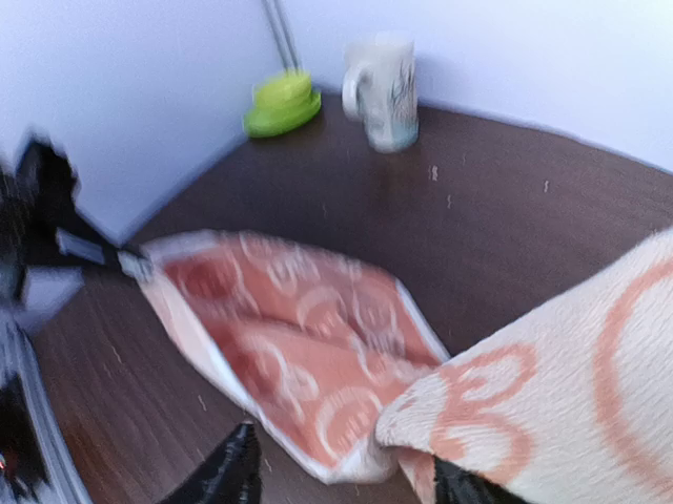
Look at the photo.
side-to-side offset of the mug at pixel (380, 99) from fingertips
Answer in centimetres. 4.5 centimetres to the right
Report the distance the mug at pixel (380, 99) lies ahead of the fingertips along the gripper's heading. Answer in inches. Approximately 15.5 inches
